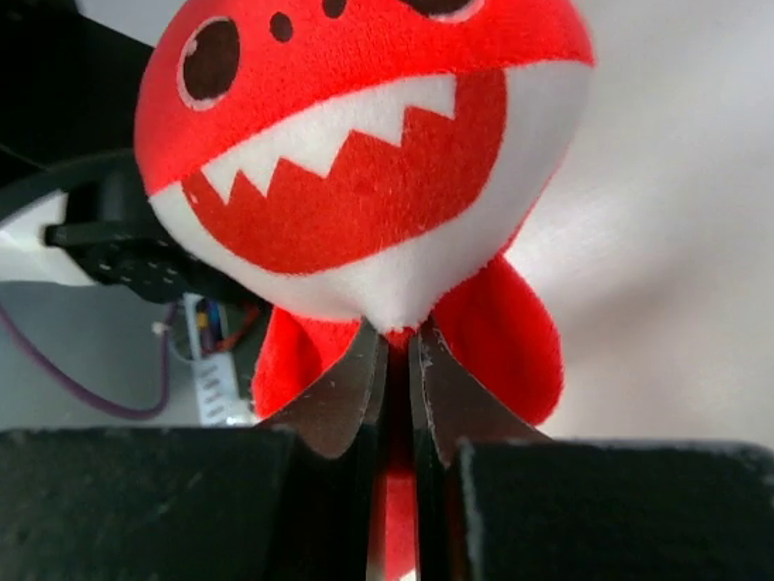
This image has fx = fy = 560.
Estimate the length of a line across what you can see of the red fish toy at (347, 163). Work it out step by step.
Actual size ≈ 10.7 cm
Edges: (138, 158), (556, 169)
Size in pixels = √((556 - 138)² + (169 - 158)²) = 418 px
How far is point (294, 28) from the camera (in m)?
0.126
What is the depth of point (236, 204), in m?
0.129
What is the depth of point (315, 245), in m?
0.123
